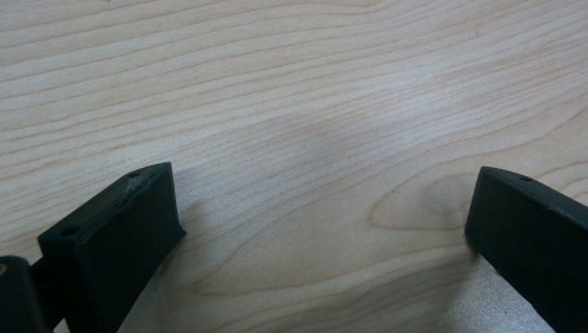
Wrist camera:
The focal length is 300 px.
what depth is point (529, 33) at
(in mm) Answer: 134 mm
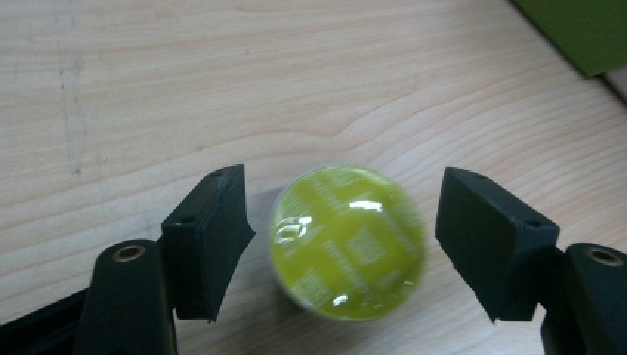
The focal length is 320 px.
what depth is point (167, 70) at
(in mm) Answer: 178 mm
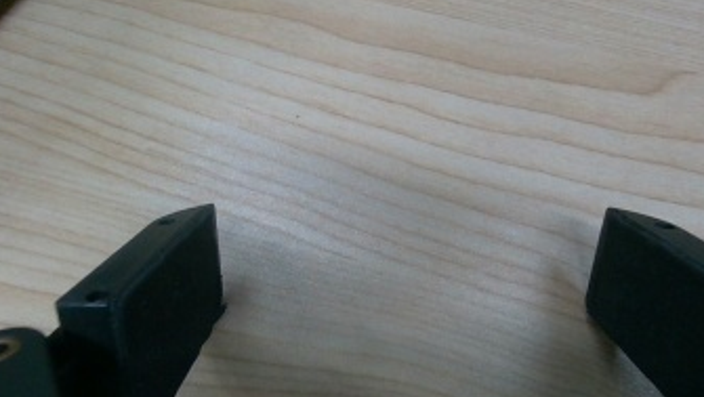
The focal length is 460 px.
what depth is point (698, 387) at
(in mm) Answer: 64 mm
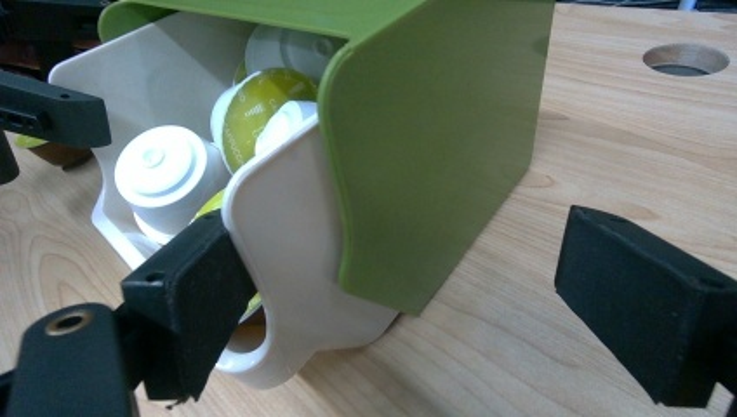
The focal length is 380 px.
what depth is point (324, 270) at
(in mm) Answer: 105 mm
